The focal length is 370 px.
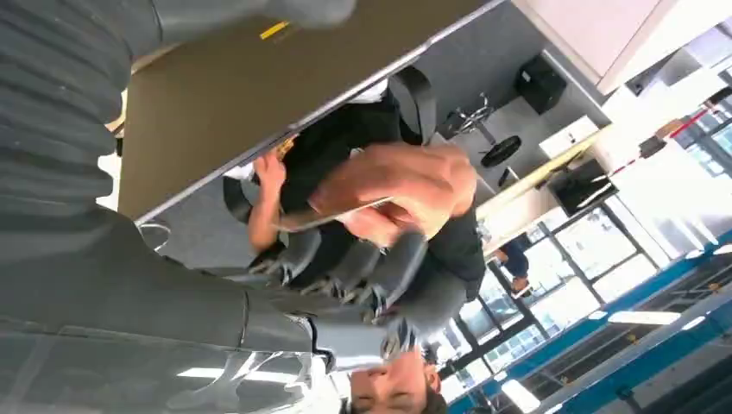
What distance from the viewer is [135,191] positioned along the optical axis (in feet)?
0.858

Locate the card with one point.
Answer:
[332,216]

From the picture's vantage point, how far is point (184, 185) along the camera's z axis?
254mm
